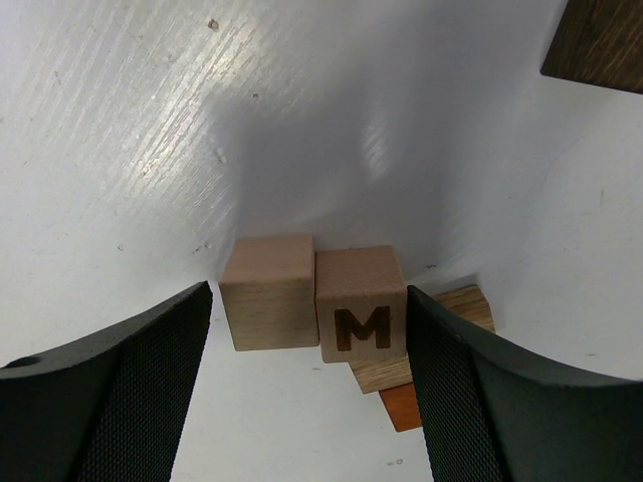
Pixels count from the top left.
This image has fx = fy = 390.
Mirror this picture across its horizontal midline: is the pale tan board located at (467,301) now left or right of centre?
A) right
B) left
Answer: A
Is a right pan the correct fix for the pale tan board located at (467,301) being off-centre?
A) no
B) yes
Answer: B
